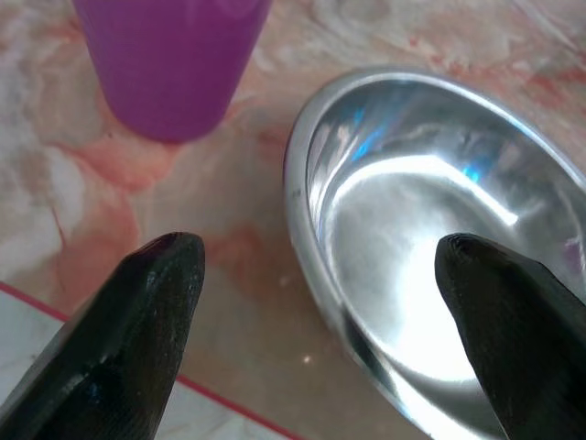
How far is the point at 421,334 located from the point at 428,423?
a) 12.5 cm
b) 6.6 cm
=> b)
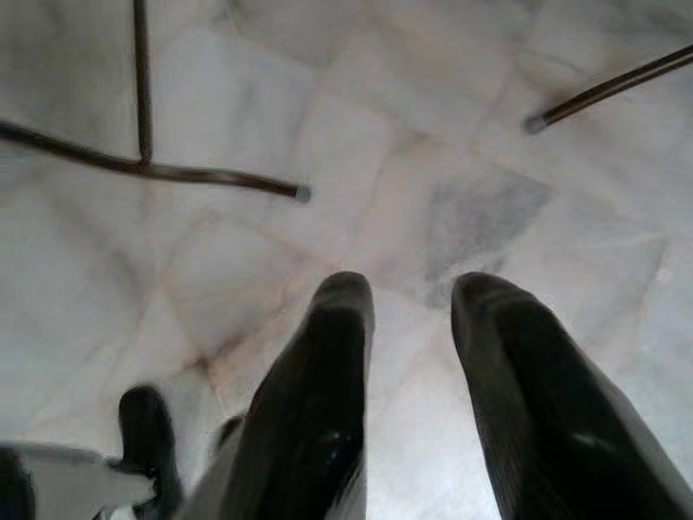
How far is the point at 547,83 located from the point at 532,108?
a) 4.2 cm
b) 6.8 cm
c) 11.1 cm
d) 2.6 cm
=> b)
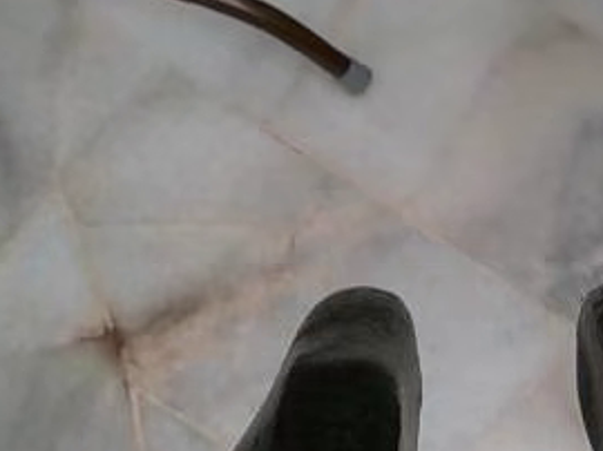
How far is the point at 546,333 located from the point at 461,157?
a) 36.1 cm
b) 17.4 cm
=> b)
